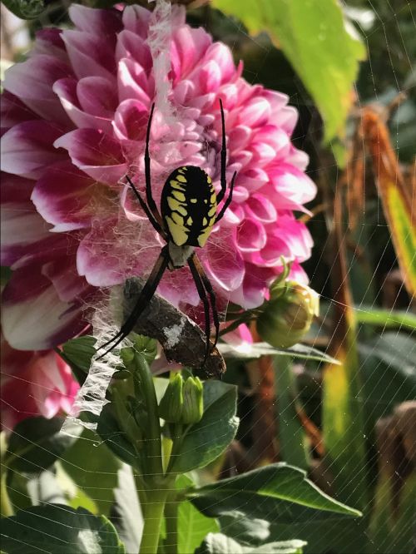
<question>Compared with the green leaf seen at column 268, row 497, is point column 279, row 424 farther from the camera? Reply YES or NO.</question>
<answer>YES</answer>
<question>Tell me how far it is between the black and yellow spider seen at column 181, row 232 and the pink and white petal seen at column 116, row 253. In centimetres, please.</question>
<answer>about 1.8 centimetres</answer>
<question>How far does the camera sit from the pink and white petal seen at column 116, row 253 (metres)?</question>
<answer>about 0.306 metres</answer>
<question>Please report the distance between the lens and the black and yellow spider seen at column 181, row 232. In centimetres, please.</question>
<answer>about 30.3 centimetres</answer>
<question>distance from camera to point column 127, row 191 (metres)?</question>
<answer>about 0.309 metres</answer>
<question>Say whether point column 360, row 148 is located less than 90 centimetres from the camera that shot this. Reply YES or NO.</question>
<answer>YES</answer>
